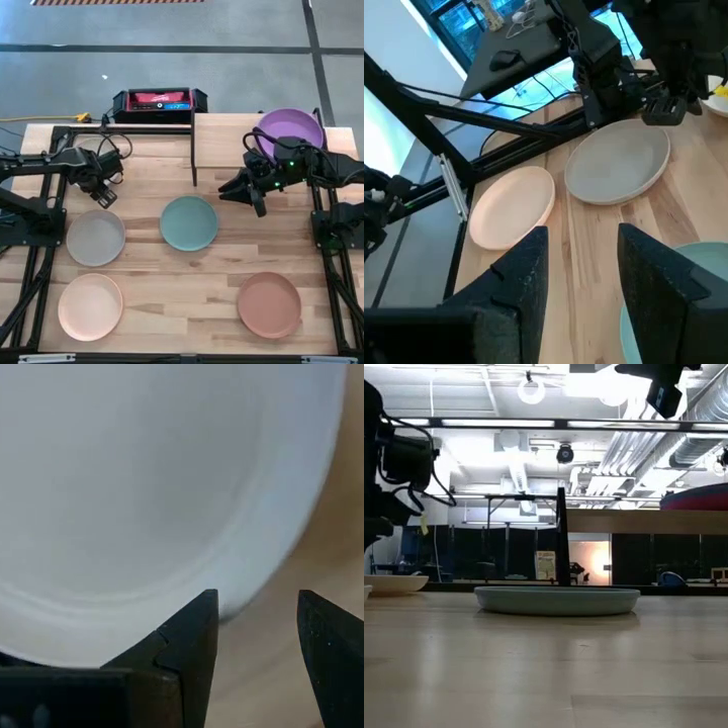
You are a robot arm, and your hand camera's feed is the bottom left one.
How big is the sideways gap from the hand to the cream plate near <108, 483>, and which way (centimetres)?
left: 6.1 centimetres

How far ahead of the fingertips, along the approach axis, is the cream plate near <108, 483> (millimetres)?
39 millimetres

